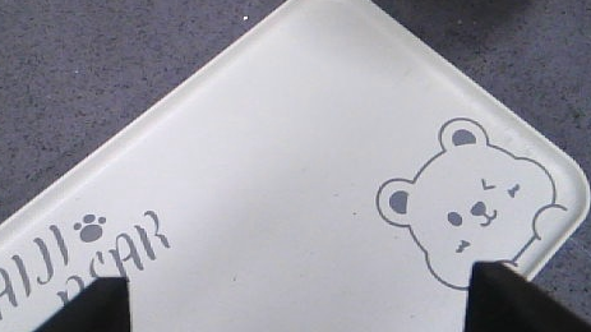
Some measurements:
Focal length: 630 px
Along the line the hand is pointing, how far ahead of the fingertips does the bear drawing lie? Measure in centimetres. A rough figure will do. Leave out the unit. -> 29
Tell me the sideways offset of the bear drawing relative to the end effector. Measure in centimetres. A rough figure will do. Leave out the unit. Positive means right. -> 13
